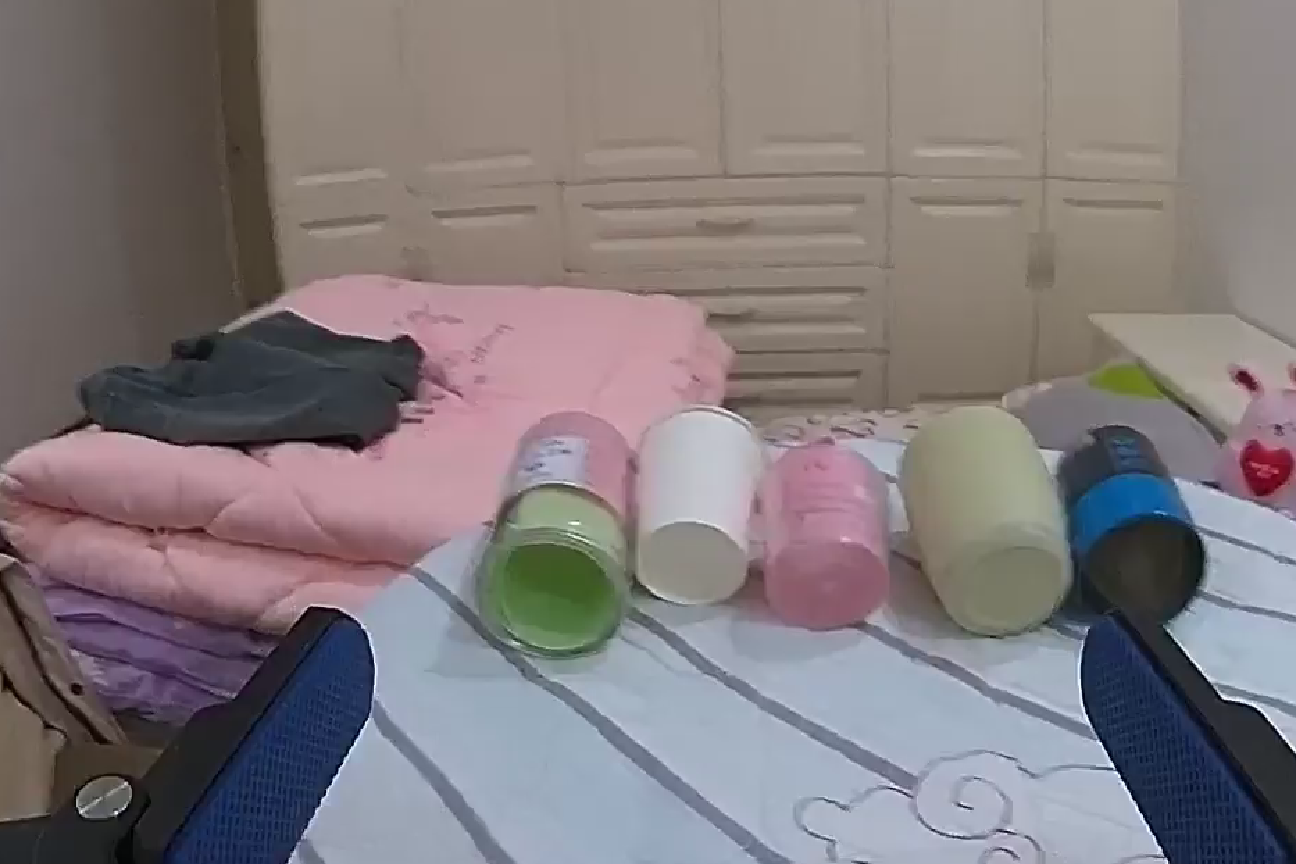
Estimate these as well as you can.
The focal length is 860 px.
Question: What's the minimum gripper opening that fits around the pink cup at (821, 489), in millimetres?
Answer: Looks like 55 millimetres.

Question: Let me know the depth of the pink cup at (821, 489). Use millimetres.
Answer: That's 387 millimetres.

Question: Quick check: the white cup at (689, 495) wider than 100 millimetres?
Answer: no

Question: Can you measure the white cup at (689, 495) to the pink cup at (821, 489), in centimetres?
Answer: My estimate is 6.1 centimetres.

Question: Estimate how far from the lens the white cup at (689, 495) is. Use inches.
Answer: It's 15.6 inches away.

